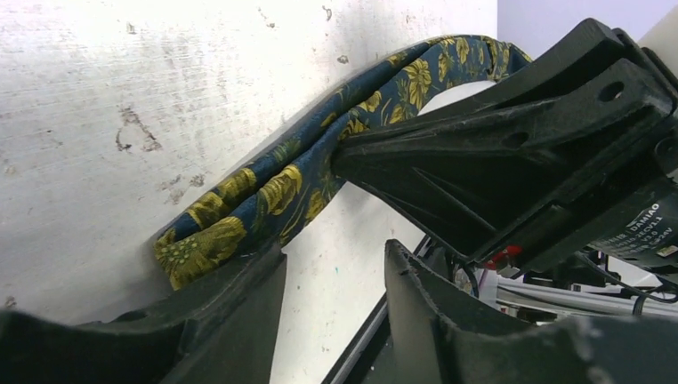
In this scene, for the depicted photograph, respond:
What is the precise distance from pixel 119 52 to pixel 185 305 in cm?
6.9

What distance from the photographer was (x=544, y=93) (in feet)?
0.508

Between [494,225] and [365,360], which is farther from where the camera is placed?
[365,360]

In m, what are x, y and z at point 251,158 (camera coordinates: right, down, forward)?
(-0.033, -0.013, 0.147)

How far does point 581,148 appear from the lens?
0.451ft

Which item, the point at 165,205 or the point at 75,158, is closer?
the point at 75,158

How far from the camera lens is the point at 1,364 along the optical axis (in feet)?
0.106

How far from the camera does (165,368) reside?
2.13 inches

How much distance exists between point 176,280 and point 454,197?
0.385 ft

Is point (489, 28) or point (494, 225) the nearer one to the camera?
point (494, 225)

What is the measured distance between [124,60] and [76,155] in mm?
28

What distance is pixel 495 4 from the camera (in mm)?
573

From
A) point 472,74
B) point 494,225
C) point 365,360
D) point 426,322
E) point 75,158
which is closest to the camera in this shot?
point 426,322

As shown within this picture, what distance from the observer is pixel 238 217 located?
0.415 ft

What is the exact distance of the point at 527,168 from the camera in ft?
0.496

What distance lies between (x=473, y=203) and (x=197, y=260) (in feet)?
0.384

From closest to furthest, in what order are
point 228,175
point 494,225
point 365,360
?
point 228,175, point 494,225, point 365,360

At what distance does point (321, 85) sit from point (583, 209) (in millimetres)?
124

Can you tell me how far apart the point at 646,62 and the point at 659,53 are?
2.2 cm

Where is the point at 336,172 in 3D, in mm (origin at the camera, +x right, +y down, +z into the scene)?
(-1, -9, 179)

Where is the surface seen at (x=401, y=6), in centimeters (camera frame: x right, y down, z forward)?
(4.3, -12.7, 26.5)

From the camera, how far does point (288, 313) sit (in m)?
0.173

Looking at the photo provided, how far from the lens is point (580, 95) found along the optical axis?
0.443 feet
